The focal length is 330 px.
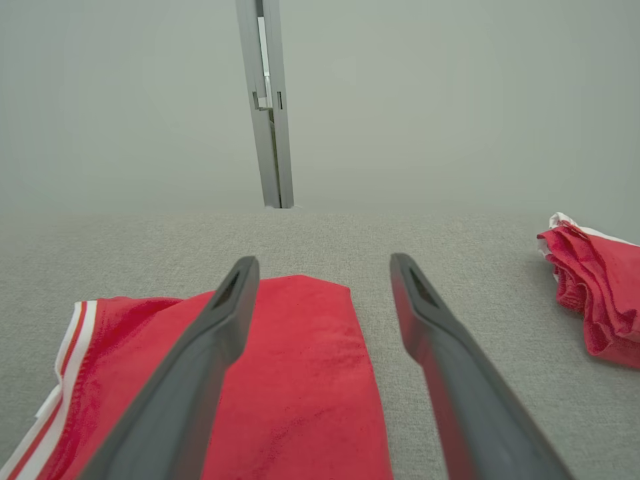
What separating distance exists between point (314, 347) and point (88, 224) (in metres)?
0.424

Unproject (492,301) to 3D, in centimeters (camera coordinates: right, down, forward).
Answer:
(15.4, 5.4, 29.6)

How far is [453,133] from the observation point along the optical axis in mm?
693

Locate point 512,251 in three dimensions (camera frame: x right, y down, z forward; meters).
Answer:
(0.215, 0.012, 0.371)

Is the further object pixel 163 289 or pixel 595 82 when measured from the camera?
pixel 595 82

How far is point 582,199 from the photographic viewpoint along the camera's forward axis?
0.730 meters

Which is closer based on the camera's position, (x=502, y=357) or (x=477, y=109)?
(x=502, y=357)

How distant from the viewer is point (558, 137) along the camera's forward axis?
0.674 metres

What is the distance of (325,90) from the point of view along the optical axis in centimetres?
68.0

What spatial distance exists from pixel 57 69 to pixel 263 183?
1.738 ft

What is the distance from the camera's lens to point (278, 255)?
36.6cm

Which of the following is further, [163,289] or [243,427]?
[163,289]

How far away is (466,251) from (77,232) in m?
0.506

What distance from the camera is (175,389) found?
0.064 meters

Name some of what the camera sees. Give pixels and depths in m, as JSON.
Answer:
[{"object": "garment", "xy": [286, 387], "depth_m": 0.192}]

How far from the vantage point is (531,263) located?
1.143 ft

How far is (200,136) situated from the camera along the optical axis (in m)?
0.755

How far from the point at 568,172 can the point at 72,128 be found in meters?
1.153
